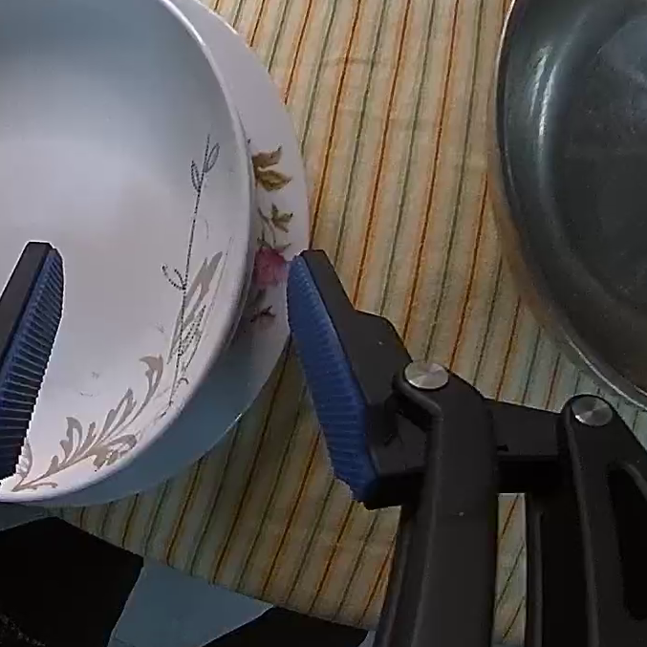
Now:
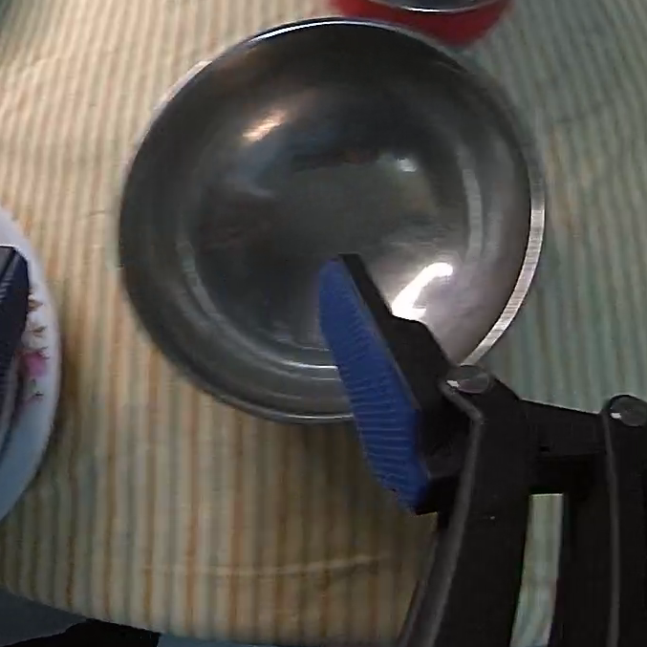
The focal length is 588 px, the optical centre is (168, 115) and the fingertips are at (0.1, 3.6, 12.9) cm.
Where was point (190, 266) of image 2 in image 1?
[539, 157]
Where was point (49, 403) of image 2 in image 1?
[281, 323]
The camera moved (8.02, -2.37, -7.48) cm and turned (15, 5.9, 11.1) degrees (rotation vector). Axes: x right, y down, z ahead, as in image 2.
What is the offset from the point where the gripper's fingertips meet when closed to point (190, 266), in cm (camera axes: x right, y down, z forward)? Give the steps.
In image 1: (539, 157)
Lens distortion: too large to triangulate
Estimated depth: about 21.2 cm
Right of the camera: about 0.8 cm
Down from the camera: about 5.6 cm
From the fingertips = (right, down, depth) - fingertips = (0.8, 5.6, 21.2) - (0.1, 3.6, 12.9) = (0.7, 2.0, 8.3) cm
Between the fingers? no
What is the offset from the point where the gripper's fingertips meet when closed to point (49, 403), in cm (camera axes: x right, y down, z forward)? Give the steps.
In image 1: (281, 323)
Lens distortion: too large to triangulate
Estimated depth: about 21.4 cm
Right of the camera: about -4.8 cm
Down from the camera: about 11.7 cm
From the fingertips = (right, down, depth) - fingertips = (-4.8, 11.7, 21.4) - (0.1, 3.6, 12.9) = (-4.9, 8.1, 8.5) cm
Between the fingers? no
